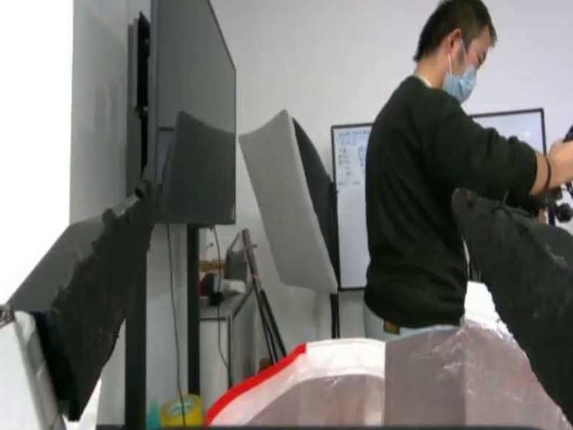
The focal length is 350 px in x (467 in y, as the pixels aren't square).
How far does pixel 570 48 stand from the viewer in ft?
8.875

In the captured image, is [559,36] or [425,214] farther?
[559,36]

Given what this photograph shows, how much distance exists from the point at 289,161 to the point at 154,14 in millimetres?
964

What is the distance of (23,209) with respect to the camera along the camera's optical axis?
2.524 feet

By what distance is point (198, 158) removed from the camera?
1017 millimetres

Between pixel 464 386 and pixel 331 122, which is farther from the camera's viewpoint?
pixel 331 122

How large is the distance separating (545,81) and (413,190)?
94.26 inches

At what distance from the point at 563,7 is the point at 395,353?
3.357m

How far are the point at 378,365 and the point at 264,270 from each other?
260.2 centimetres

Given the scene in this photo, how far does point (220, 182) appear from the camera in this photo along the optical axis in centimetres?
128.7

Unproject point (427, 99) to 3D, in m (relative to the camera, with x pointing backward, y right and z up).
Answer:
(-1.063, 0.423, 0.260)

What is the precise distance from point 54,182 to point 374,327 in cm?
96.7

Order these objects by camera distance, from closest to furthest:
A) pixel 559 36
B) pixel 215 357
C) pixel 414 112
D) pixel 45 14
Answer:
pixel 45 14
pixel 414 112
pixel 215 357
pixel 559 36

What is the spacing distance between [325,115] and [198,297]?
1.776 meters

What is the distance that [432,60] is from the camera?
1183 mm

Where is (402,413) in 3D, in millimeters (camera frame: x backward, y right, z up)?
(-392, 126, -163)

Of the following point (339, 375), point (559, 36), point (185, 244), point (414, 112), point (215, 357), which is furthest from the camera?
point (559, 36)

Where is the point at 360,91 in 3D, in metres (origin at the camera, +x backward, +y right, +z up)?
(-2.814, 0.585, 0.738)

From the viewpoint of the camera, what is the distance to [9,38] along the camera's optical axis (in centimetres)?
78.1

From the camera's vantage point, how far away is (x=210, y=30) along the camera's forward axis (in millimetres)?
1146

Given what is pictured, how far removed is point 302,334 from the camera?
9.711ft

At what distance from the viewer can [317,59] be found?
2.848m

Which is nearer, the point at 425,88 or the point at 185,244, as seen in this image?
the point at 425,88
